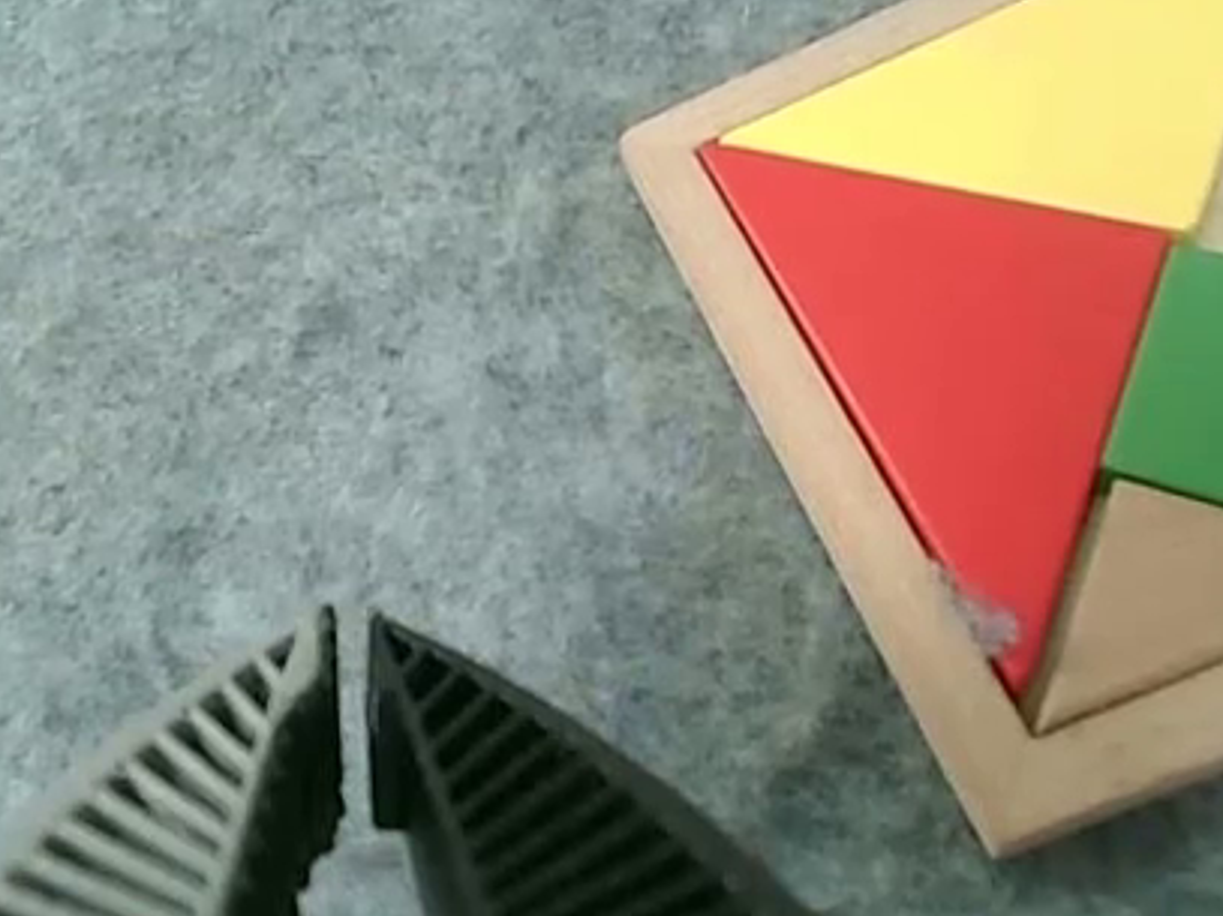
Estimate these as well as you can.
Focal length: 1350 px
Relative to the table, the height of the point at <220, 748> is 8.1 cm.
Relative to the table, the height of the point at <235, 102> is 0.0 cm.
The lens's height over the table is 17.6 cm.
